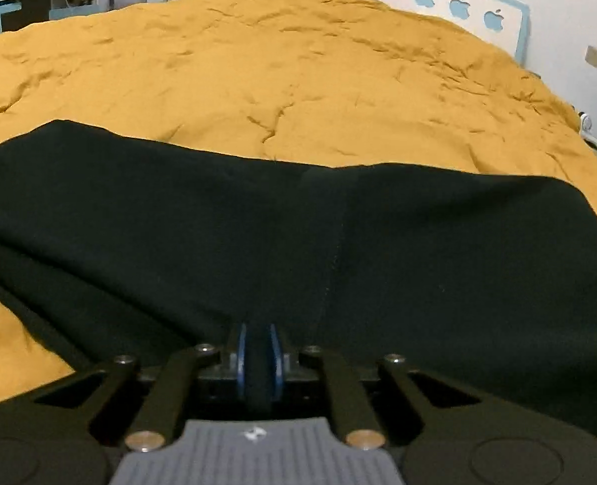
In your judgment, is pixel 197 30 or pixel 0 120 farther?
pixel 197 30

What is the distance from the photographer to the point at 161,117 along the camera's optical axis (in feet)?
0.993

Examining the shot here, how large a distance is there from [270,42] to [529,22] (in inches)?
50.63

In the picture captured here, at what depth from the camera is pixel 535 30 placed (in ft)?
4.157

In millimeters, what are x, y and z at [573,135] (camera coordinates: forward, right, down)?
(723, 683, -261)

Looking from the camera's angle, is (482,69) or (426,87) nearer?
(426,87)

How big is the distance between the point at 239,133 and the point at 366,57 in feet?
2.149

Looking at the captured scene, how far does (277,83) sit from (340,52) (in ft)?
1.522

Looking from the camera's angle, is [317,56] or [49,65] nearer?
[49,65]

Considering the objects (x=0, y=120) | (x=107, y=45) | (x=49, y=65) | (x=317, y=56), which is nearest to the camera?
(x=0, y=120)

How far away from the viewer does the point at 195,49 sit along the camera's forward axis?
62.7 centimetres

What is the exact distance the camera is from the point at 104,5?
4.513 feet

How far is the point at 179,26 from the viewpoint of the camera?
2.632 ft

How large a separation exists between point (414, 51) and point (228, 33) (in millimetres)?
516

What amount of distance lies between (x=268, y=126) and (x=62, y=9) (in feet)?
6.844

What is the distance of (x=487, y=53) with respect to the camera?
0.981 m

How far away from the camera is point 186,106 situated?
338mm

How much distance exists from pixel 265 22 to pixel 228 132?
2.886 ft

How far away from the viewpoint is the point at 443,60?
940 mm

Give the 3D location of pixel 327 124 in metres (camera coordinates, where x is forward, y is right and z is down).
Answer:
(0.345, 0.028, -0.111)

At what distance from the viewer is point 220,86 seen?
0.413 meters

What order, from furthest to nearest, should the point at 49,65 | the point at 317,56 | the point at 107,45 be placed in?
the point at 317,56, the point at 107,45, the point at 49,65

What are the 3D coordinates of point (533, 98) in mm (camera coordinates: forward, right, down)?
(893, 697, -414)
